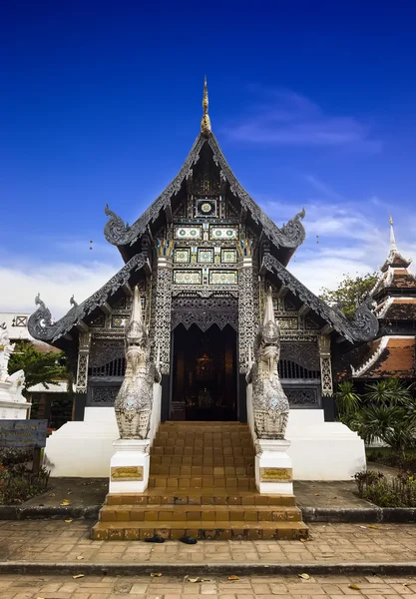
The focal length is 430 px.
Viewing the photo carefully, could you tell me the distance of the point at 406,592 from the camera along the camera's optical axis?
147 inches

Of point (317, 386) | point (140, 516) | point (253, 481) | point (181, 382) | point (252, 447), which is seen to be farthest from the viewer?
point (181, 382)

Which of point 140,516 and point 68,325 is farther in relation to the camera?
point 68,325

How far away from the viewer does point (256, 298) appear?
9.67 m

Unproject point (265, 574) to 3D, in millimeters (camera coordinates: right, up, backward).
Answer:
(546, -2595, -4090)

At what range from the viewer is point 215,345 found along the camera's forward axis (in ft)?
44.1

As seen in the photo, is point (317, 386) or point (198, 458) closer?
point (198, 458)

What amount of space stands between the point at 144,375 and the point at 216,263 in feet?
13.8

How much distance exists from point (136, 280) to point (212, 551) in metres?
6.30

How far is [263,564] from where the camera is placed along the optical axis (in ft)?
13.5

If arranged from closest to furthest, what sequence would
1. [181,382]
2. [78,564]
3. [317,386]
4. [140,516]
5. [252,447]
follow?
[78,564]
[140,516]
[252,447]
[317,386]
[181,382]

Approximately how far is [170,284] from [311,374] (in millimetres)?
3682

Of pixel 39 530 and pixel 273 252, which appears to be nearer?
pixel 39 530

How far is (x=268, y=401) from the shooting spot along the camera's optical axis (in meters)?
6.12

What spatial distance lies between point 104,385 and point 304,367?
4.28 meters

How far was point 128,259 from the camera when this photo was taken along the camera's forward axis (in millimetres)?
10547

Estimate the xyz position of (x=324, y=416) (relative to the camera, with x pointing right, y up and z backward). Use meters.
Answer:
(2.43, -2.44, -9.00)

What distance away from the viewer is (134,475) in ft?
19.0

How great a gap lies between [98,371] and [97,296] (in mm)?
1702

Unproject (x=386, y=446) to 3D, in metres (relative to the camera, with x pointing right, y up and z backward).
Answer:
(4.98, -4.10, -12.07)

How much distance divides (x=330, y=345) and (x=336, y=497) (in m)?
3.50

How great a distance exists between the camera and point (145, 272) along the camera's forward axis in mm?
9688

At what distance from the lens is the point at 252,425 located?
7609mm
